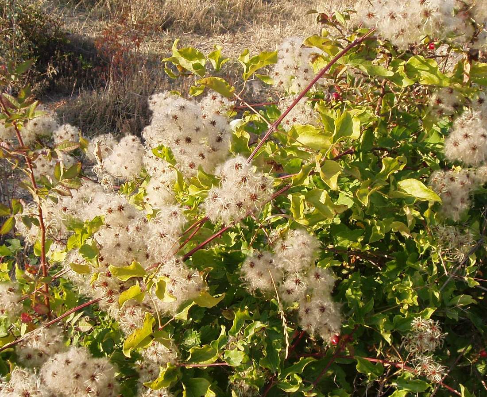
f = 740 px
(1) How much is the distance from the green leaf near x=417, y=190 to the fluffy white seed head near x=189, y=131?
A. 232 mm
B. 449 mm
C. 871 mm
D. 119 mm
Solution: A. 232 mm
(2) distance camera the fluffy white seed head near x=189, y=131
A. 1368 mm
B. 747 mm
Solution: B. 747 mm
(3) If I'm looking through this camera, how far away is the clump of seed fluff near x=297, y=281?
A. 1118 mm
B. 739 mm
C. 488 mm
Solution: B. 739 mm
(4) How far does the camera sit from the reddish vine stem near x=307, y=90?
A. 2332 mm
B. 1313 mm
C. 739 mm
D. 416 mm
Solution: C. 739 mm
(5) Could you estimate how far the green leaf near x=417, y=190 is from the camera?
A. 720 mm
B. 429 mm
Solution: A. 720 mm
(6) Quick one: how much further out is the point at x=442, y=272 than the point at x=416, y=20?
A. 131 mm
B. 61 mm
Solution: A. 131 mm
